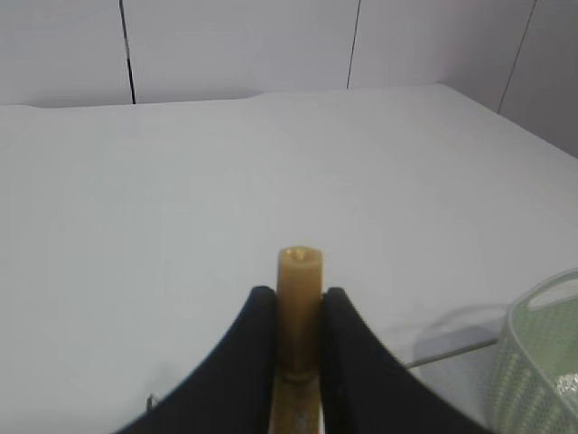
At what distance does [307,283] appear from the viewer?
0.106m

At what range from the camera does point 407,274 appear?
44.4 centimetres

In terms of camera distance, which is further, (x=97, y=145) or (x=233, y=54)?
(x=233, y=54)

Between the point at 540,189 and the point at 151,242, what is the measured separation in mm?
511

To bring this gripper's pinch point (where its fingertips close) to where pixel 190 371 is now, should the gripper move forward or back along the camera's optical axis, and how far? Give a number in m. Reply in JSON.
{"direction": "forward", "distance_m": 0.215}

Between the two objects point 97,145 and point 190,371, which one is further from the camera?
point 97,145

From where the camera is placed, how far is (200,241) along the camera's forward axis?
0.464 m

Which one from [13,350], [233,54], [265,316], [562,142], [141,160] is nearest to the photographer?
[265,316]

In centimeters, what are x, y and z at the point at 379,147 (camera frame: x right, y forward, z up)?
(13.9, 68.5, 8.4)

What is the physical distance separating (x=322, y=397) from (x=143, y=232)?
15.61 inches

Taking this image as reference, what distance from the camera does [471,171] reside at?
2.106 feet

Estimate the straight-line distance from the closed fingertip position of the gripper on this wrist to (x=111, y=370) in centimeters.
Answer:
26.7

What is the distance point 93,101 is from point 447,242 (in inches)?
23.70

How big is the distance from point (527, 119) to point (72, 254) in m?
1.089

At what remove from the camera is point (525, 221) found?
0.541 meters

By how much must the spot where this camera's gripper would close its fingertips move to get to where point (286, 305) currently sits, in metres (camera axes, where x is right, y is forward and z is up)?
(-0.003, -0.013, 0.007)

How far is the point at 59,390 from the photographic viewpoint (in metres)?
0.315

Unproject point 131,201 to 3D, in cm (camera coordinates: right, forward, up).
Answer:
(-18.3, 51.7, 0.1)

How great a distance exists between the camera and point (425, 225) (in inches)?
20.43

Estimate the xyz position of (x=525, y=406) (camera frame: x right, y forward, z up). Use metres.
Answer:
(0.137, 0.260, -0.118)

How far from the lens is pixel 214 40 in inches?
29.84

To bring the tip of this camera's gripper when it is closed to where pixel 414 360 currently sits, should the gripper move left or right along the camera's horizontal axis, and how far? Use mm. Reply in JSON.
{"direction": "right", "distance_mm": 98}

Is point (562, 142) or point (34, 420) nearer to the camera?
point (34, 420)

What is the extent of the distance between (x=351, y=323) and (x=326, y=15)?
792 mm

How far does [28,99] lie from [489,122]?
0.778 metres

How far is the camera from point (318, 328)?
0.358 feet

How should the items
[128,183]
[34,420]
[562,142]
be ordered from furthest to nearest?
[562,142], [128,183], [34,420]
